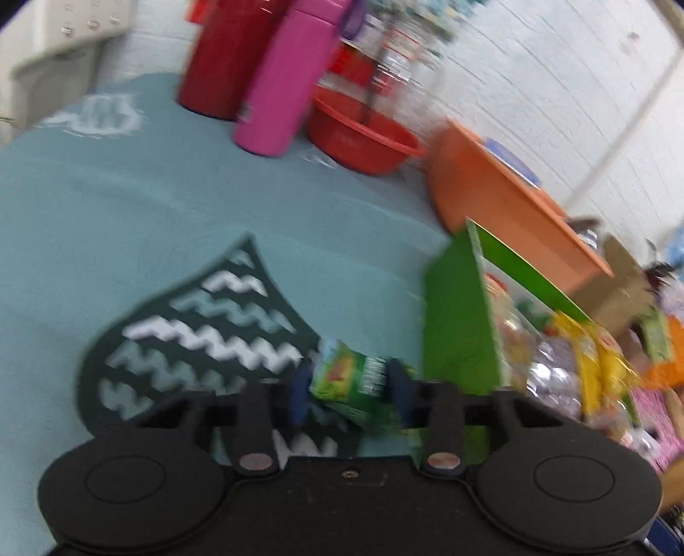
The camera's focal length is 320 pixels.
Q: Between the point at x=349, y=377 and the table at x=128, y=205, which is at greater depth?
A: the table
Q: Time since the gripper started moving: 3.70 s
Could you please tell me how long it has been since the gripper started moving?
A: 3.70 s
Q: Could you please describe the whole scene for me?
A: A black two-fingered gripper reaches in from the bottom of the view with a small green packet between its fingers, above a blue-green surface with a dark, leaf-like shape marked with zigzag lines. On the right is a green-sided box filled with assorted packets and other items, with an orange tub behind it. Red and pink bottles and a red bowl stand at the back near a white brick wall.
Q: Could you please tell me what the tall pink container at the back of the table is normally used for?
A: Holding drinks
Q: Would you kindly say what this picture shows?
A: A black gripper is holding a small, shiny green packet over a blue-green surface, with bottles, tubs and a green-sided box of items nearby.
